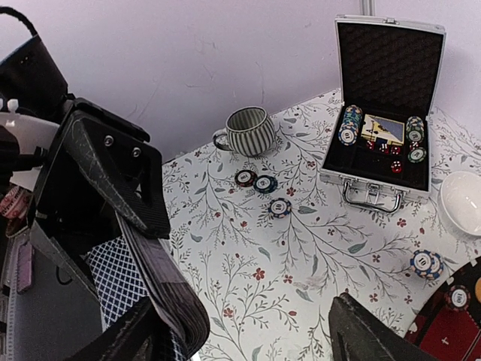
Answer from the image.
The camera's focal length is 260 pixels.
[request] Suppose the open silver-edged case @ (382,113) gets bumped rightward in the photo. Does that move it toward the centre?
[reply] No
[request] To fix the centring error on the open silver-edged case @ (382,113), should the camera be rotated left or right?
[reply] Right
